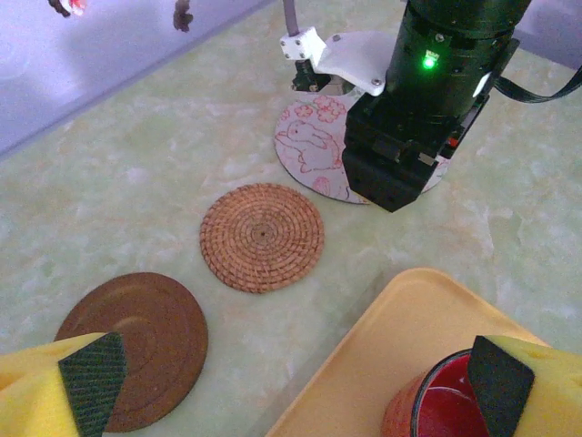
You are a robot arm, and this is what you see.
<question>Taking the red cup near [435, 405] as the fixed target, in which direction, right or left, must the brown coaster near [156, 316] travel within the frame?</question>
<answer>right</answer>
<question>Should the yellow tray near [425, 318] go left or right, in this view, to end up in line with the gripper?</question>
<answer>left</answer>
<question>Hey, if I want the gripper to keep clear of the red cup near [435, 405], should it head down or up in the picture?</question>
<answer>up</answer>
